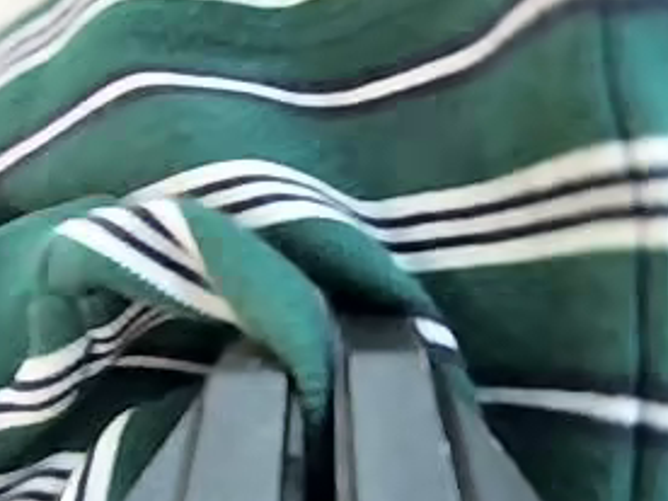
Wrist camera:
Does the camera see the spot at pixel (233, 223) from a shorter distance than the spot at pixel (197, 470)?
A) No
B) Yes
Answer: A
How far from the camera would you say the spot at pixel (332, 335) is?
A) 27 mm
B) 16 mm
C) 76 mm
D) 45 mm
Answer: C
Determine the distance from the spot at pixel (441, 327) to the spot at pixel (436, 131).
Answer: 28 mm
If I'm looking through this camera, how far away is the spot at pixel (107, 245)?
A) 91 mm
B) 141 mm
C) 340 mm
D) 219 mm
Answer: A
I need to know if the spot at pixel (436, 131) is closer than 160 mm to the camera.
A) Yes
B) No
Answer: A
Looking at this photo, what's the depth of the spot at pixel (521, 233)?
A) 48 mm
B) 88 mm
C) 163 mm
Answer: B
